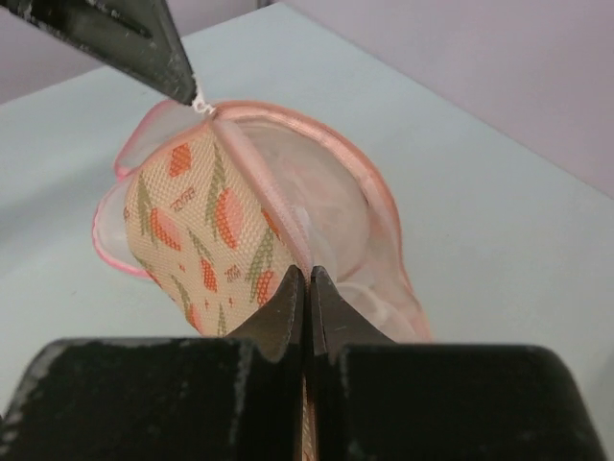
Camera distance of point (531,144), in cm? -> About 56.7cm.
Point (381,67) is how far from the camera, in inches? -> Its depth is about 26.5in.
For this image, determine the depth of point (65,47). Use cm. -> Roughly 59.8cm from the viewpoint.
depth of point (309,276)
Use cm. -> Maybe 13.0cm.
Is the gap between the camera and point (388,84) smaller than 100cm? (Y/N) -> Y.
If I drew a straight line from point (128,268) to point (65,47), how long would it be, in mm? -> I get 438mm.
